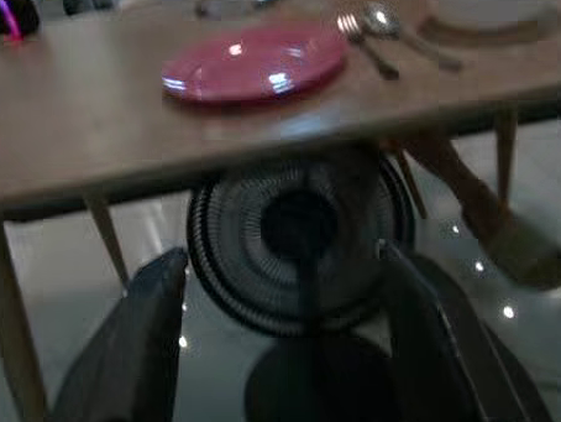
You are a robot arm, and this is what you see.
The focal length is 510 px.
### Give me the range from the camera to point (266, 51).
Its depth is about 0.570 m.

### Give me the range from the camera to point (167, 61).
Its depth is about 0.632 m.

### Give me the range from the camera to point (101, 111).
Its depth is about 0.541 m.

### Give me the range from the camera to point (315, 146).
Its depth is about 0.425 m.

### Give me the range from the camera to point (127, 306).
Its depth is about 0.085 m.

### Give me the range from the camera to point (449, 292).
Its depth is about 0.088 m.

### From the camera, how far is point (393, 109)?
I'd estimate 0.438 m.

